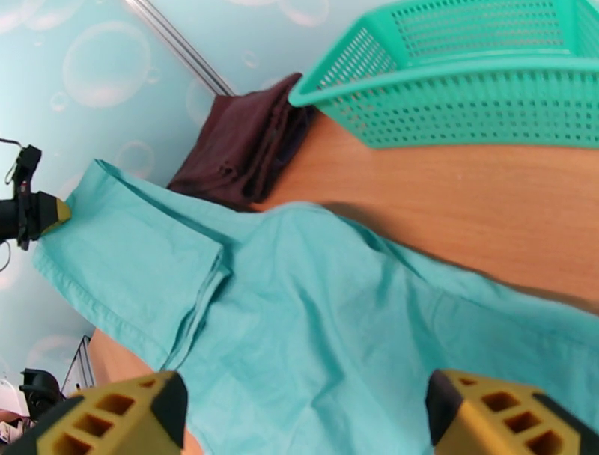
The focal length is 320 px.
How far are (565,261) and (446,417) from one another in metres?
0.16

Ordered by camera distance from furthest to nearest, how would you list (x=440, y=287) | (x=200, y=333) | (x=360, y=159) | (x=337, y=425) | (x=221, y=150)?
(x=221, y=150) > (x=360, y=159) > (x=200, y=333) > (x=440, y=287) > (x=337, y=425)

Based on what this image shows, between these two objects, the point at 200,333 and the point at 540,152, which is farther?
the point at 200,333

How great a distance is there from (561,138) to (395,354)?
22.3cm

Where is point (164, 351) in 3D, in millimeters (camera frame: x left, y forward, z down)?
(154, 292, 124)

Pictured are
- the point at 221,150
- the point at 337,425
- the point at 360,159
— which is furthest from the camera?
the point at 221,150

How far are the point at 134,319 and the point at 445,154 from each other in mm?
370

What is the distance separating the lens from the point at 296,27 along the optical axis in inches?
19.13

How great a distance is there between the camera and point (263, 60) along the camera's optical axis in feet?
2.00

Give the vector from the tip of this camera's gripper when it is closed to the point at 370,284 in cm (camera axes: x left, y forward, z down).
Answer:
(-4.1, 13.0, -1.4)

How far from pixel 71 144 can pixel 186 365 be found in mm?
596

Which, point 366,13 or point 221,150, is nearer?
point 366,13

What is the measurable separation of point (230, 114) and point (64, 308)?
1.956 ft

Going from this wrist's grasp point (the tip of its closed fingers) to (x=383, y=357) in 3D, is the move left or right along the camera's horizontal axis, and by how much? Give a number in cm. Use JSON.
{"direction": "right", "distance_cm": 4.6}

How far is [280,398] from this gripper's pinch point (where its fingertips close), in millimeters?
146

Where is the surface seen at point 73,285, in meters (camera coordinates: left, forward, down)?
(0.292, 0.299, 0.063)

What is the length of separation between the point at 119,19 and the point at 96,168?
520 millimetres

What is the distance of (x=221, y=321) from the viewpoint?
29.4cm

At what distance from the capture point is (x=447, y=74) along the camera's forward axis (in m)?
0.18

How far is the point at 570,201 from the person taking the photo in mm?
174

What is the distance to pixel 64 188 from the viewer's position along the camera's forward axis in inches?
21.29

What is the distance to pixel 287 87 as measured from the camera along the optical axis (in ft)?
1.42

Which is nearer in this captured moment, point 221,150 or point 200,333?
point 200,333

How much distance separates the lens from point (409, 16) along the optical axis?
0.34 metres

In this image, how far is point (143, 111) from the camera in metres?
0.65

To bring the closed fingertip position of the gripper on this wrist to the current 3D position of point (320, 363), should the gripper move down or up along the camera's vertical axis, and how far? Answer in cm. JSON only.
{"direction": "down", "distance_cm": 4.2}

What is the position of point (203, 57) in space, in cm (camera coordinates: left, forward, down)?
(27.5, 68.5, -46.1)
